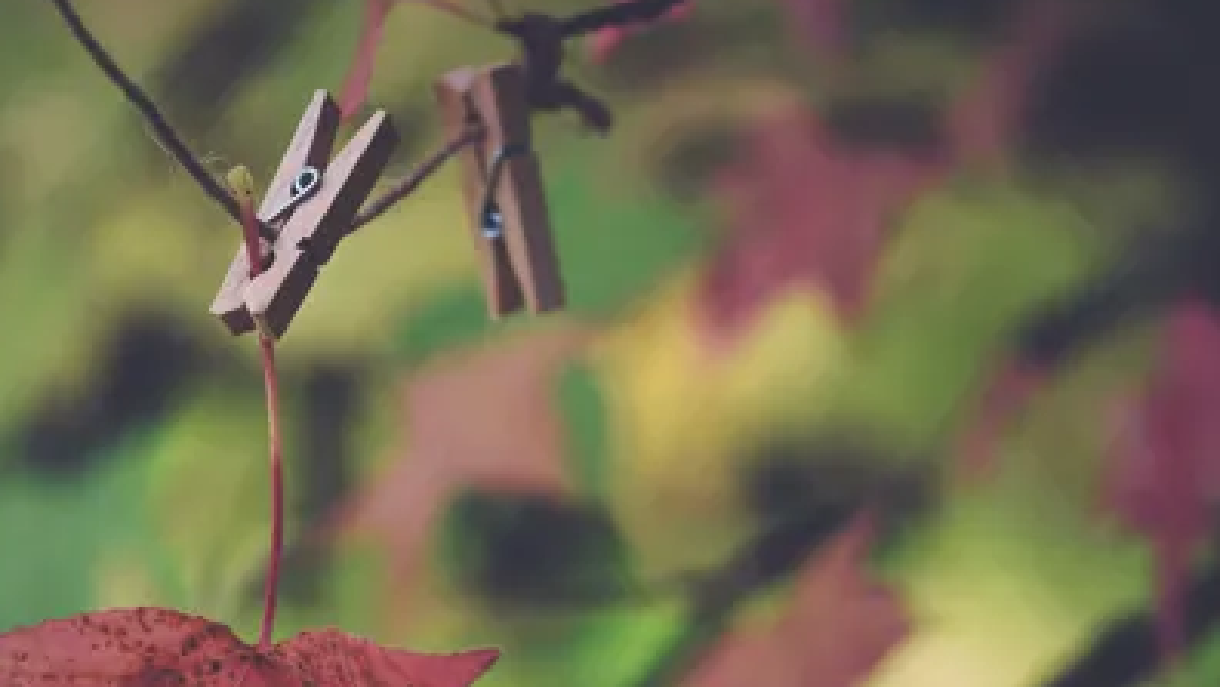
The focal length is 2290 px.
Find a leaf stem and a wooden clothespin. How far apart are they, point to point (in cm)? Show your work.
Leaf stem: pixel (275, 420), depth ~ 30.2 cm
Wooden clothespin: pixel (503, 189), depth ~ 32.2 cm
Gap in the image plane ~ 4.6 cm
Depth gap = 32.2 - 30.2 = 2.0 cm
Distance = sqrt(gap in the image plane**2 + depth gap**2) = sqrt(4.6**2 + 2.0**2) = 5.0 cm
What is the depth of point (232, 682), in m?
0.316
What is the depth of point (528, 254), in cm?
32.1
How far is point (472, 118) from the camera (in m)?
0.325
